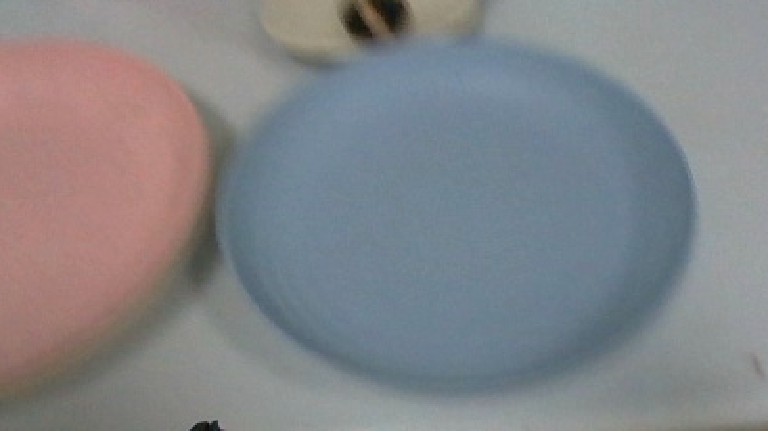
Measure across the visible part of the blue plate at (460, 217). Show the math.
True size ≈ 23.1 cm
Edges: (217, 215), (694, 215)
Size in pixels = 694 − 217 = 477 px
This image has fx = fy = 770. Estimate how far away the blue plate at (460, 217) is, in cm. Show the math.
Depth = focal length × true size ÷ size in pixels = 770 × 23.1 ÷ 477 = 37.3 cm
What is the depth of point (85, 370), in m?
0.348
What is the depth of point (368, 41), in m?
0.438
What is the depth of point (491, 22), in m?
0.544
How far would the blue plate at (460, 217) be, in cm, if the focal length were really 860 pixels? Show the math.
Depth = focal length × true size ÷ size in pixels = 860 × 23.1 ÷ 477 = 41.6 cm
